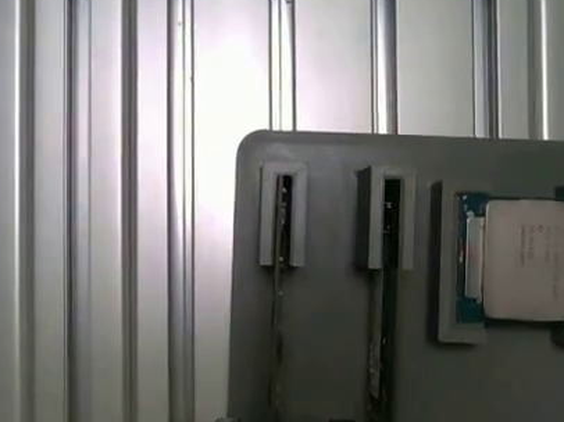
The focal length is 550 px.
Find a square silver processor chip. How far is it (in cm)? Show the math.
Location: (539, 240)
Opposite edges: (538, 200), (538, 321)
Size in pixels = 321 − 200 = 121 px
Actual size ≈ 4.2 cm
Distance from the camera = focal length × actual size ÷ size in pixels = 550 × 4.2 ÷ 121 = 19.1 cm
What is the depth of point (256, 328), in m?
0.205
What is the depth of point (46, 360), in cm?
21.3
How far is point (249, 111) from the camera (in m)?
0.213
